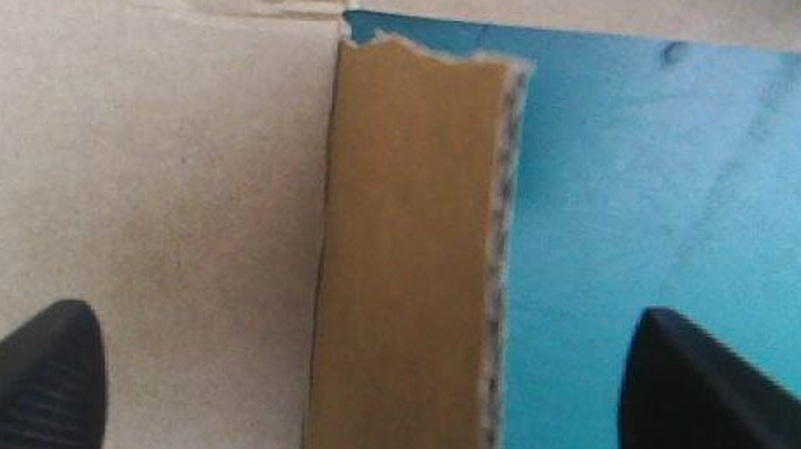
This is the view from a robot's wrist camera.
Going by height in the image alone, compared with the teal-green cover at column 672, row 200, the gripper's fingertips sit lower.
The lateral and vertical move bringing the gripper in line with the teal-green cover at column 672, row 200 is 56 millimetres to the right and 7 millimetres up.
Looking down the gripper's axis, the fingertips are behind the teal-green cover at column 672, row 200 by 40 millimetres.
